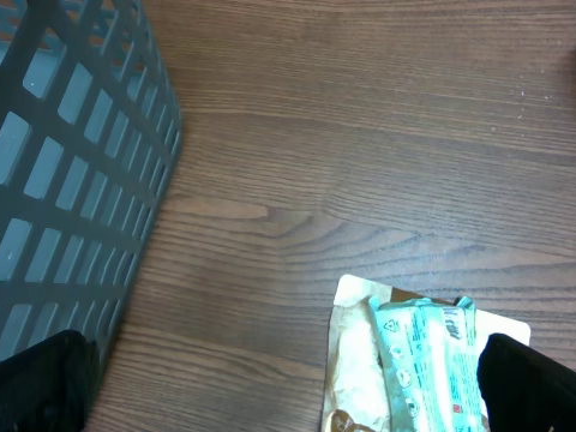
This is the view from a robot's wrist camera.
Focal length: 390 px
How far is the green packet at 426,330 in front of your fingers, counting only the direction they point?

0.148 m

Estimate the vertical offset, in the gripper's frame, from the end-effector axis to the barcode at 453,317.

down 0.123 m

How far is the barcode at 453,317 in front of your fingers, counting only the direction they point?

0.158 m

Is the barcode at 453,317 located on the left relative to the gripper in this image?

no

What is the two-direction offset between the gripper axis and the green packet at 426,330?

right 0.109 m / down 0.128 m

